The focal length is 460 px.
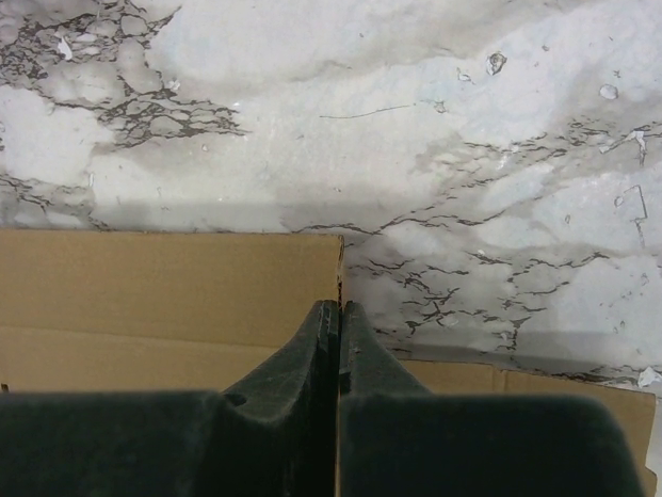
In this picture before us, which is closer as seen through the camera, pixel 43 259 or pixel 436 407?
pixel 436 407

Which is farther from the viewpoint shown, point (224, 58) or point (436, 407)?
point (224, 58)

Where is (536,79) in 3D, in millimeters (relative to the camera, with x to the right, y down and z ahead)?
(76, -62, 165)

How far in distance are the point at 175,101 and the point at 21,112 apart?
0.258ft

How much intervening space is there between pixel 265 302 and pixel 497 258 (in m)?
0.091

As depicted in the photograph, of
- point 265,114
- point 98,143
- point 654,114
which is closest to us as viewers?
point 654,114

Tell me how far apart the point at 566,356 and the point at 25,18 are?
0.898 ft

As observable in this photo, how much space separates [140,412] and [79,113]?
0.715ft

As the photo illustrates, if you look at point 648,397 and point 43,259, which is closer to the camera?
point 648,397

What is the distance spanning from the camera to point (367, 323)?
12.0 centimetres

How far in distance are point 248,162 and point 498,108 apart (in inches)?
4.02

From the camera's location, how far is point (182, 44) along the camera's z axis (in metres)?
0.197

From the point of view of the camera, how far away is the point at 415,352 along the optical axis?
19.1cm

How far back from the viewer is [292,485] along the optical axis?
0.198 feet

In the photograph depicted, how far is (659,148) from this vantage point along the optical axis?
15.8cm

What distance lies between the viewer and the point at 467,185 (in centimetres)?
17.7

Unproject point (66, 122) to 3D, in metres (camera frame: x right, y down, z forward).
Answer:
(-0.119, -0.057, 0.216)

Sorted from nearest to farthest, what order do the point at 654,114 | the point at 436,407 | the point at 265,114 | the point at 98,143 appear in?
the point at 436,407
the point at 654,114
the point at 265,114
the point at 98,143

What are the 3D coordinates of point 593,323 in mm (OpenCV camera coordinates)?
(101, 29, 172)

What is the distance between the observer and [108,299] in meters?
0.195

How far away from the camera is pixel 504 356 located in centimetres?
18.2

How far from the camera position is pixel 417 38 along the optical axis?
174mm

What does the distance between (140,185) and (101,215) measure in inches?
1.00
